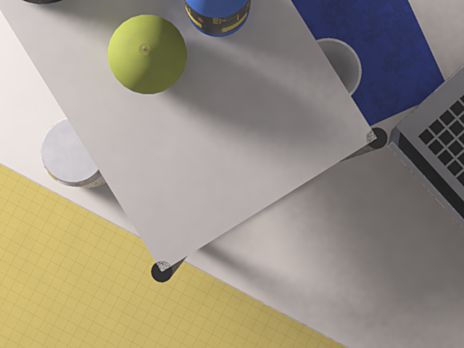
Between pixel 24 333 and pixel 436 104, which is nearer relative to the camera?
pixel 436 104

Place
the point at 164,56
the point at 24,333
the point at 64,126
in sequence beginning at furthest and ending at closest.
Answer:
1. the point at 24,333
2. the point at 64,126
3. the point at 164,56

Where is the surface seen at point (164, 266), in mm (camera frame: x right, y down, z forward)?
(-52, 72, 793)

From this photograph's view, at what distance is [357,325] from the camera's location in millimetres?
1379

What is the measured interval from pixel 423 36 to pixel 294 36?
2.077 feet

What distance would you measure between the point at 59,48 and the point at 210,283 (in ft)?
4.601

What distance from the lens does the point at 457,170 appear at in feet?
4.499

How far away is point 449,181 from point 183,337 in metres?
0.939

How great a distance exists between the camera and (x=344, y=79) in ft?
4.475

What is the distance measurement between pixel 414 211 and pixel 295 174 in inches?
24.53

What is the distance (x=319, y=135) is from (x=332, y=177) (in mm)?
594

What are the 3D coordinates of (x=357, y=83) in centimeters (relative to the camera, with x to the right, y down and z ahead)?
(15.9, -11.4, 129.1)

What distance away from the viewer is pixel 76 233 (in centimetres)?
215.9

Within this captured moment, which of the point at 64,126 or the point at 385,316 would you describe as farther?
the point at 385,316

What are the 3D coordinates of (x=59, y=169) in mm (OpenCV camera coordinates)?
(-210, -6, 1245)

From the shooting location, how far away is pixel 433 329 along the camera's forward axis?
1379mm

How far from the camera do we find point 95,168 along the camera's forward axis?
1.245 m

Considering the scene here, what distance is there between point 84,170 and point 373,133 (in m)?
0.536

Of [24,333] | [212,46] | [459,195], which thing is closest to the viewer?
[212,46]

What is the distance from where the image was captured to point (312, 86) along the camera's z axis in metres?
0.796

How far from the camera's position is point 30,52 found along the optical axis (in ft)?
2.613

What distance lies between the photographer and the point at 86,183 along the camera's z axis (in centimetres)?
126.2
